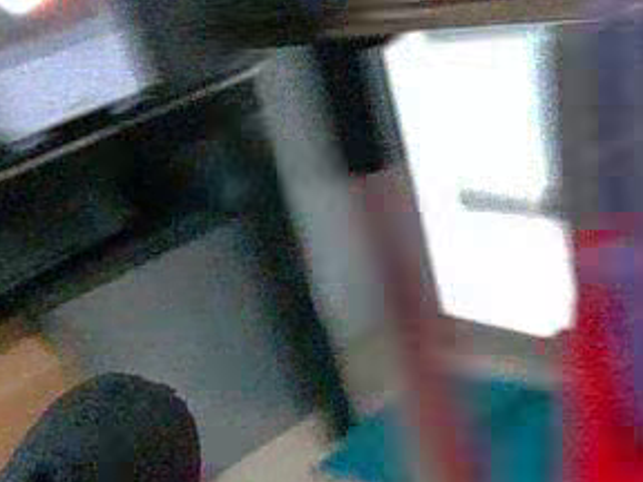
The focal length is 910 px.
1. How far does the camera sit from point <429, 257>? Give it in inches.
11 inches
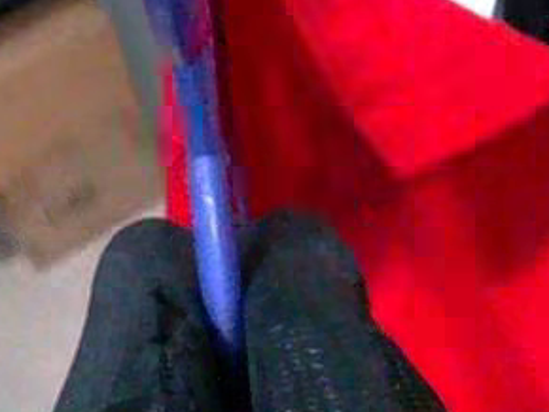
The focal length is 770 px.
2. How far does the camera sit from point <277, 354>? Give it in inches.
3 inches
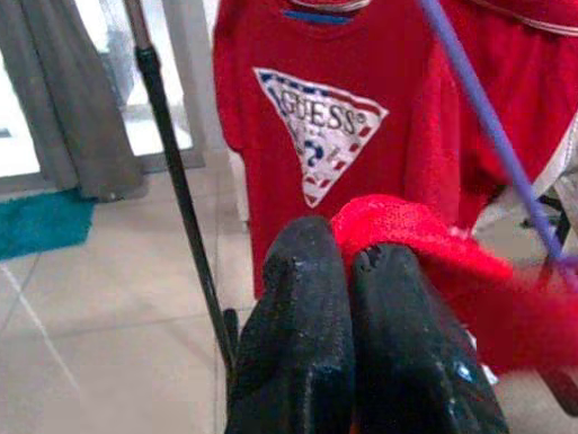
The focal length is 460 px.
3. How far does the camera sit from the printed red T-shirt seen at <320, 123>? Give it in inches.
25 inches
